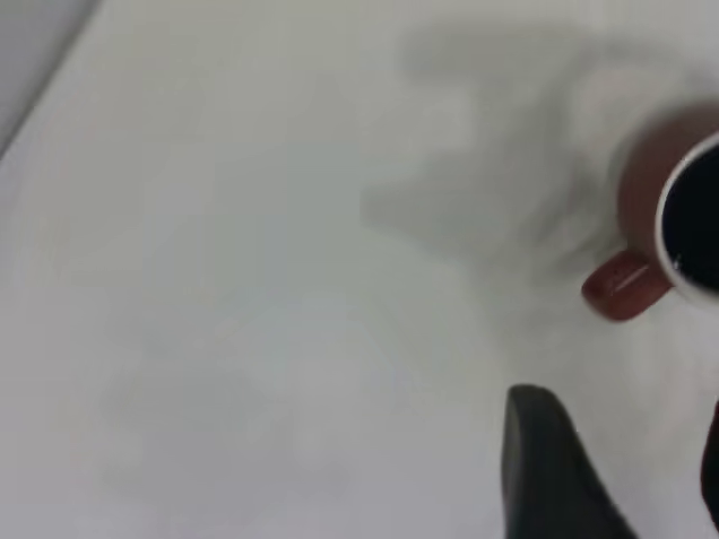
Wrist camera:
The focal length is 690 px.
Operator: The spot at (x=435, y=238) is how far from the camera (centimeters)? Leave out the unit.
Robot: 42.5
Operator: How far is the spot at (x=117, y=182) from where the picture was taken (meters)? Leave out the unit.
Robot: 0.461
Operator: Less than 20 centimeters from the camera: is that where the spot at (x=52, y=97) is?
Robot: no
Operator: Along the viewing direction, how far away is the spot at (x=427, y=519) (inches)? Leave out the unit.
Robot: 18.8
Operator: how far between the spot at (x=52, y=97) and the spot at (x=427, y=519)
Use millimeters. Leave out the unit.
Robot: 373
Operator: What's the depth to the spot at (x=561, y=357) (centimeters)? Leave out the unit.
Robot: 42.7
